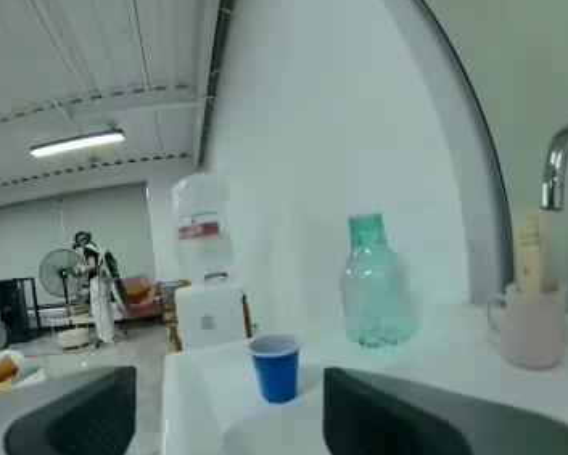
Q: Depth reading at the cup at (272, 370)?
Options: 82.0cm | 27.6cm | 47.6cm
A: 27.6cm
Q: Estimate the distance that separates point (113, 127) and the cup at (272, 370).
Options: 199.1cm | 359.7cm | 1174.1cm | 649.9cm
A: 359.7cm
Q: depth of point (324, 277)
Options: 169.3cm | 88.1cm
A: 88.1cm
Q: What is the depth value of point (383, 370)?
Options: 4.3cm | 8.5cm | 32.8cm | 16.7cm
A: 32.8cm
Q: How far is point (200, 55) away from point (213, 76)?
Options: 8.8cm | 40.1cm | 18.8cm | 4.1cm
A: 40.1cm
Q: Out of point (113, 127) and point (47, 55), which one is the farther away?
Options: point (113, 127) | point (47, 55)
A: point (113, 127)
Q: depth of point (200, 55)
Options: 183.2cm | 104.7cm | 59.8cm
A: 183.2cm
